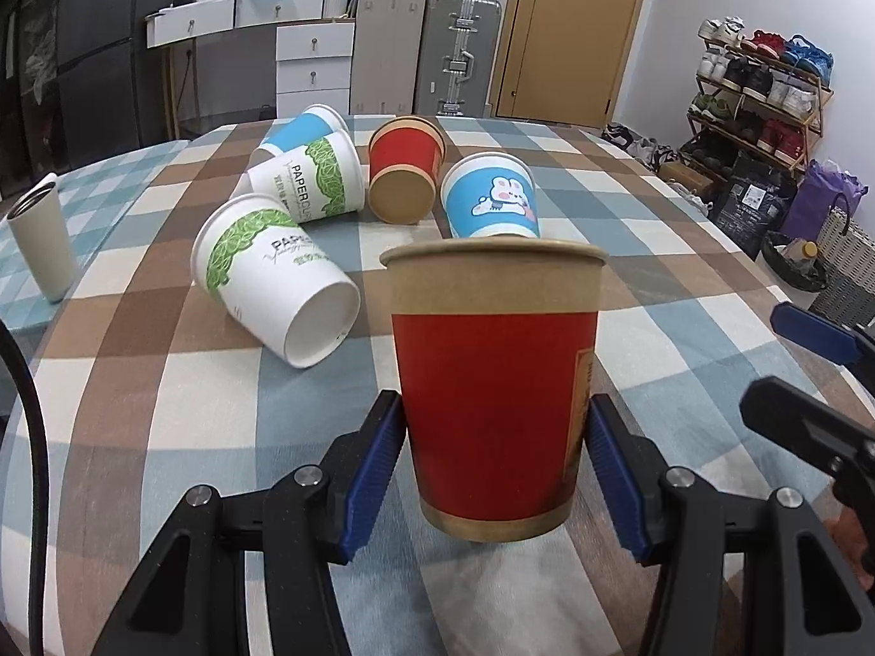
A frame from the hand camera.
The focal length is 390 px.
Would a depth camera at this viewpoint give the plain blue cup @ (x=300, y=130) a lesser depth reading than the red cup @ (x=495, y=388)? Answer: no
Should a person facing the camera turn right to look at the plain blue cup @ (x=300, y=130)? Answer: yes
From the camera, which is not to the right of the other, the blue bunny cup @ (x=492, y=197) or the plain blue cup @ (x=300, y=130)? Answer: the plain blue cup
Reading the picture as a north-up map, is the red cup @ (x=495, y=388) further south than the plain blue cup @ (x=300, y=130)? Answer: yes
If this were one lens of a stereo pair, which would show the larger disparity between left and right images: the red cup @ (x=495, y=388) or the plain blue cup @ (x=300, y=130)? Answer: the red cup
